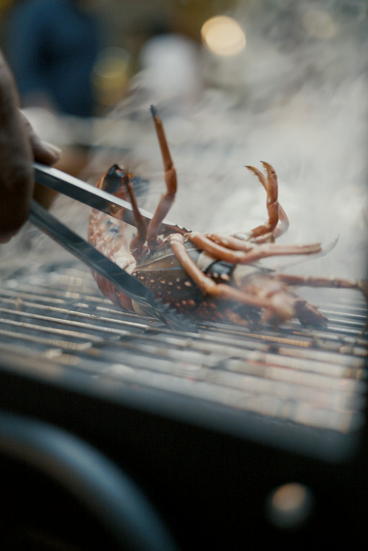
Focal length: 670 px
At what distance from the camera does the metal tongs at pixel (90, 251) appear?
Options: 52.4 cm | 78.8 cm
52.4 cm

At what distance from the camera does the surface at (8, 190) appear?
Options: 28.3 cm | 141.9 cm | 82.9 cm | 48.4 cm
48.4 cm

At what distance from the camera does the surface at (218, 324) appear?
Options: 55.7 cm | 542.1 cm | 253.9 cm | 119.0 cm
55.7 cm

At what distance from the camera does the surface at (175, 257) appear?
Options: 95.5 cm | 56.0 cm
56.0 cm

